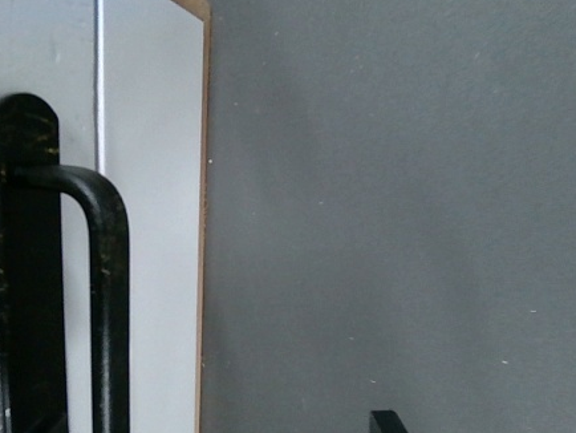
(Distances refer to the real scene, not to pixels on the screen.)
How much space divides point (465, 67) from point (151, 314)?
0.202 meters

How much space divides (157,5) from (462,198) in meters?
0.181

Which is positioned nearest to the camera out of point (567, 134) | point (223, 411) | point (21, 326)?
point (21, 326)

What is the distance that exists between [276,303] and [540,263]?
147 millimetres

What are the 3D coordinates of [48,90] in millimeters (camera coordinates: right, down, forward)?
(-77, -40, 163)

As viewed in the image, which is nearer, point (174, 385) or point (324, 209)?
point (174, 385)

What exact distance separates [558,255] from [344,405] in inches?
5.76

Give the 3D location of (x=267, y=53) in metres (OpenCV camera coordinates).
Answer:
(-0.012, -0.091, 0.296)

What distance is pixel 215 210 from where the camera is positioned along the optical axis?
31.2cm

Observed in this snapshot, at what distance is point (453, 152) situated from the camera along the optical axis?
0.923 feet

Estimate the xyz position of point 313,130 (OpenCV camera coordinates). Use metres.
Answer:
(0.014, -0.048, 0.295)

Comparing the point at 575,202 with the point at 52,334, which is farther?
the point at 575,202

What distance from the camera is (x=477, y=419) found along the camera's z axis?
294mm

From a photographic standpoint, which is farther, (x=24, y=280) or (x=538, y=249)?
(x=538, y=249)

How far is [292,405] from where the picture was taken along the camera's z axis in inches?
12.46

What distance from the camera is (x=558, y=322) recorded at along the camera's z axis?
0.280 m

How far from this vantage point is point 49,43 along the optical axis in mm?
162

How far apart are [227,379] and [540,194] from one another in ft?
0.691

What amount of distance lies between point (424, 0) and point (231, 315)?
0.206 meters

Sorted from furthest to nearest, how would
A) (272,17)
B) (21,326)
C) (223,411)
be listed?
(223,411) > (272,17) > (21,326)

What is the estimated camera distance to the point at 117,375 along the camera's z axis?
0.485 feet

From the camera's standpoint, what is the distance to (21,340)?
0.151 meters

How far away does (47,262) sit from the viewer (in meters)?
0.161
